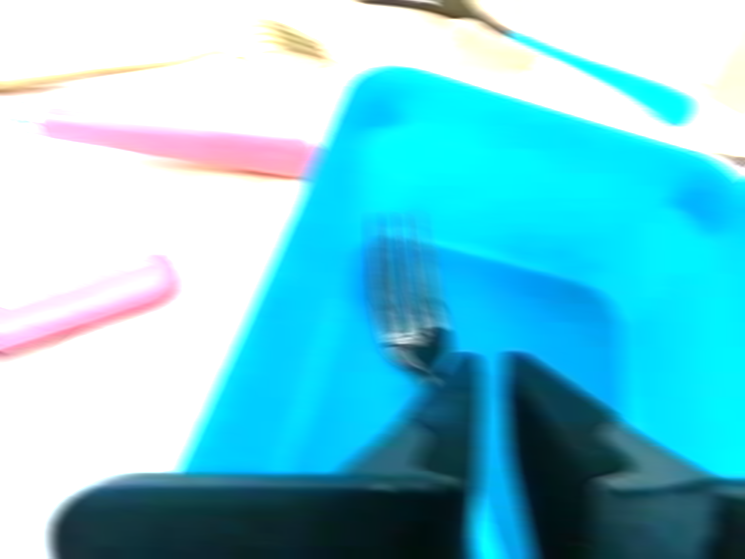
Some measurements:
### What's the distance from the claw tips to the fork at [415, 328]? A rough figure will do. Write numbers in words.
Sixty-seven millimetres.

